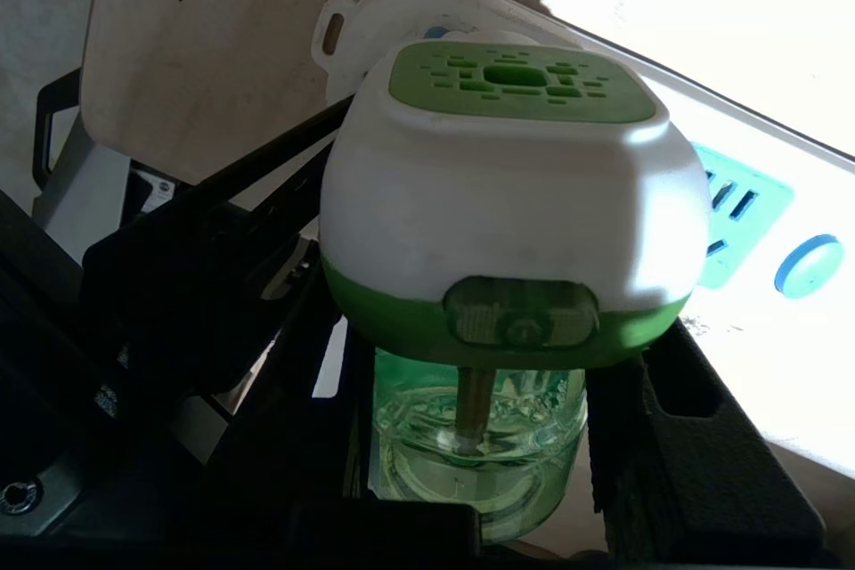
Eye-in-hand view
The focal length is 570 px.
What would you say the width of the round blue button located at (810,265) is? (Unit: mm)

20

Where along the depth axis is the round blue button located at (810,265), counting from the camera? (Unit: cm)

15.6

